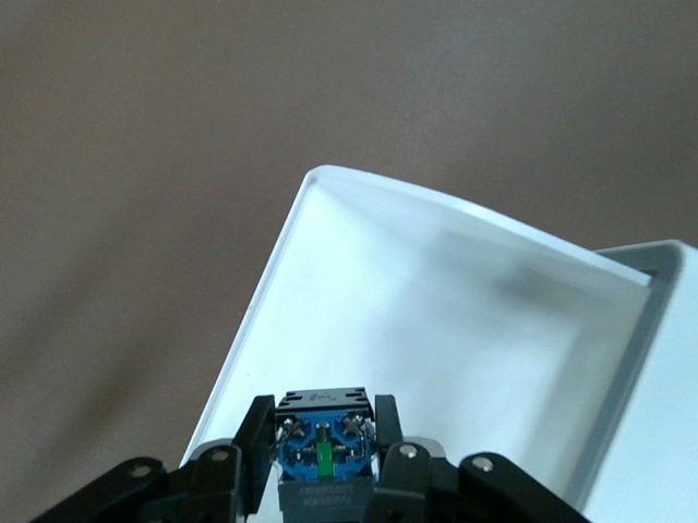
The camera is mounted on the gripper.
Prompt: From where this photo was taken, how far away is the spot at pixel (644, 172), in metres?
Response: Depth: 0.437 metres.

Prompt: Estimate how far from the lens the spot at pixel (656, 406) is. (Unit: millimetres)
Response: Somewhere near 160 millimetres.

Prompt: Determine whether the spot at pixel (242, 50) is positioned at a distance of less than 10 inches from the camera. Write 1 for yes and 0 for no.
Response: 0

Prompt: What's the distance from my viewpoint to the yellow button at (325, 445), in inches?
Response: Estimated at 5.4 inches.

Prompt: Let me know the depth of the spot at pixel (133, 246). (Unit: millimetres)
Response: The depth is 459 millimetres.

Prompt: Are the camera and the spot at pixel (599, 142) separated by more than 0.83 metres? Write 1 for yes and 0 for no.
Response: 0

